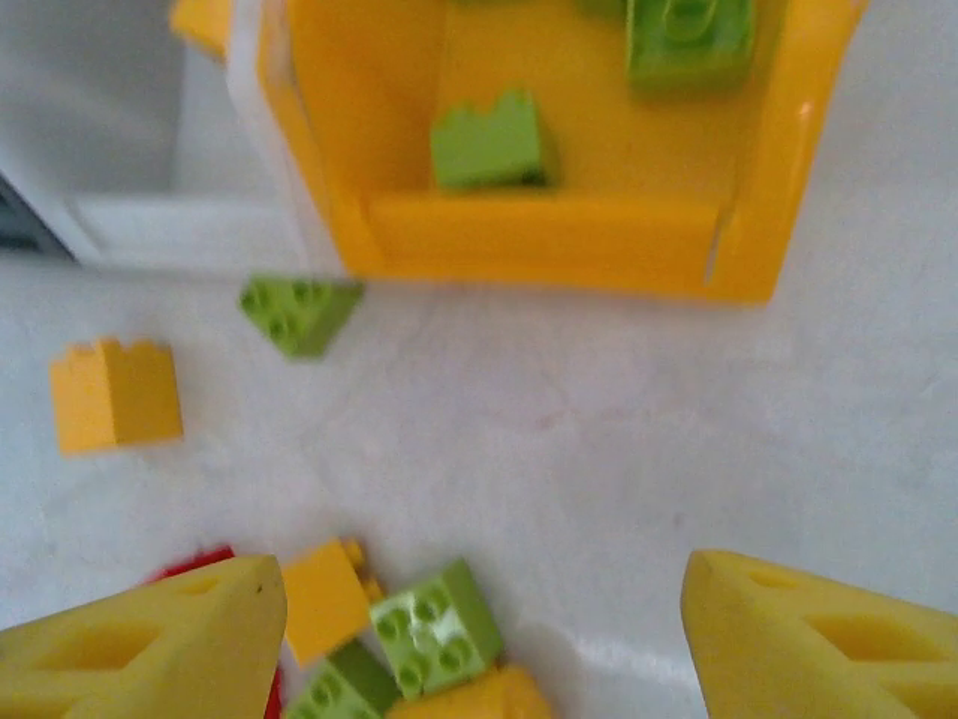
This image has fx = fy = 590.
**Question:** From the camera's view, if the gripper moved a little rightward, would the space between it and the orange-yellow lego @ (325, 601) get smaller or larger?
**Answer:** Larger

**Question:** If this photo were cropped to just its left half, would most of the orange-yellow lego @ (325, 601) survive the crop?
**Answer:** Yes

